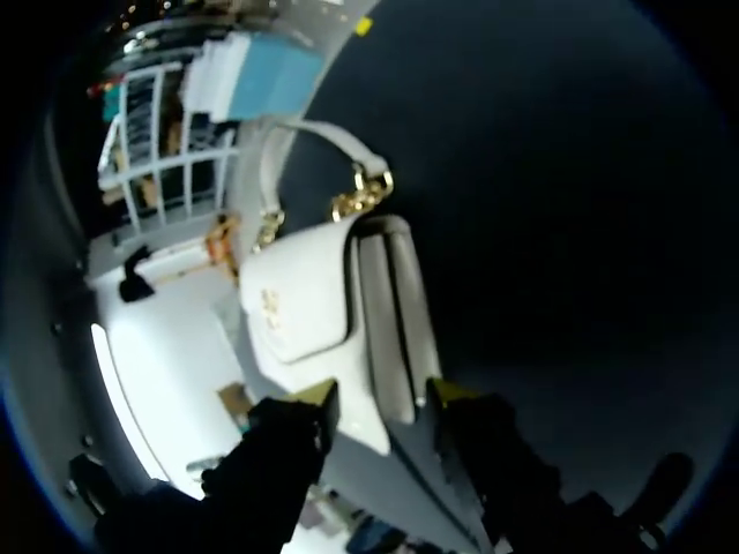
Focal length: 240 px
Find the depth of the surface at (238, 209). In metres, please. Answer in a sentence.
Answer:
The range from the camera to the surface at (238, 209) is 2.5 m.
Depth to the surface at (216, 361), please. In metres, please. Answer in a sentence.
Answer:
By my estimate, the surface at (216, 361) is 2.3 m from the camera.
Which one's further back, the surface at (237, 435) or the surface at (232, 226)? Answer in a sentence.
Answer:
Of the surface at (237, 435) and the surface at (232, 226), the one farther from the camera is the surface at (232, 226).
Is the surface at (523, 162) more than 0.042 m from where the picture was taken? (yes/no)
Answer:
Yes.
Between the surface at (187, 214) and the surface at (246, 410), what's closest to the camera? Answer in a sentence.
Answer:
Between the surface at (187, 214) and the surface at (246, 410), the one that comes first in depth is the surface at (246, 410).
Give me the direct distance from the surface at (187, 214) to the surface at (523, 162). In metres, please. Answer in a sentence.
Answer:
From the surface at (187, 214) to the surface at (523, 162) it is 3.9 m.
Roughly how far is the surface at (238, 209) from the surface at (246, 410) in the actual scene, in metres? Reply in plain English.
Answer:
Straight-line distance, the surface at (238, 209) to the surface at (246, 410): 2.3 m.
